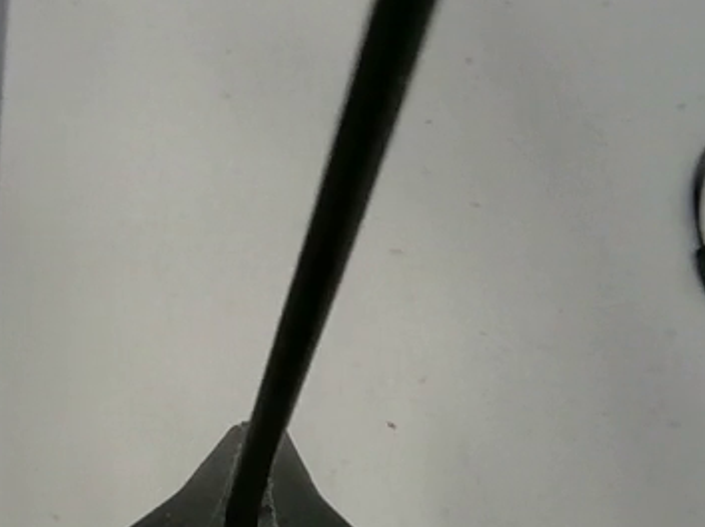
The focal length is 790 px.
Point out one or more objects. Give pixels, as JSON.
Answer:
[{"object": "cord", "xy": [354, 168]}]

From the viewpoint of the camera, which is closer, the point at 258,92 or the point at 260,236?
the point at 260,236

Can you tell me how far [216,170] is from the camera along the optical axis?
409 millimetres

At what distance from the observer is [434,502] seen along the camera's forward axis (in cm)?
30.2

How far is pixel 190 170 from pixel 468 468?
211 millimetres

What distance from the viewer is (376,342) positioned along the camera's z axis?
344 mm

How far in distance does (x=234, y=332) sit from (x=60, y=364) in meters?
0.08

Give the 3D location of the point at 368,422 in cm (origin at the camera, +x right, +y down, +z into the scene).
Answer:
(0.7, 6.6, 32.3)

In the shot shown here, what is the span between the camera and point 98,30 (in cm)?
48.3

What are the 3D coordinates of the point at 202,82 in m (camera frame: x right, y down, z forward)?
(-0.085, -0.100, 0.448)

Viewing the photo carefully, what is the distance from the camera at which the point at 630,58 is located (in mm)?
422

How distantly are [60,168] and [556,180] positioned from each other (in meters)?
0.26

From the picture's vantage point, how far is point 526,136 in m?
0.40

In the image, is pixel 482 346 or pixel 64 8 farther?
pixel 64 8

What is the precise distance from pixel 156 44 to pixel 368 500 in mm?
302

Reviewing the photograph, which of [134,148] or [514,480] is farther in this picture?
[134,148]

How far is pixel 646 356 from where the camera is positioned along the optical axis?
32.9 cm

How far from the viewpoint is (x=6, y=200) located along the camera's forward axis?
415 millimetres
